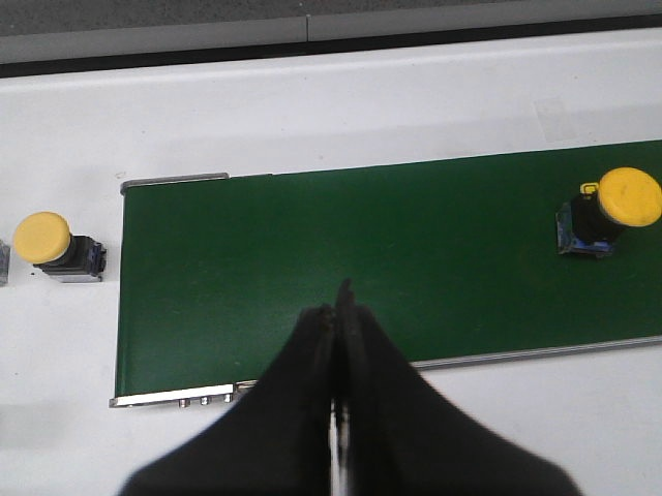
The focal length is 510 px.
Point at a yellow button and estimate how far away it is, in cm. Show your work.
Location: (42, 237)
Endpoints: (37, 212), (45, 261)
Span in the image = sqrt((45 - 37)^2 + (261 - 212)^2) = 50 px
Real span: about 3.6 cm
Distance = focal length * real span / span in the image = 510 * 3.6 / 50 = 36.7 cm
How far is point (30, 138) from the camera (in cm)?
46.4
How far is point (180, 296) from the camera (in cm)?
34.9
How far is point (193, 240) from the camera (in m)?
0.364
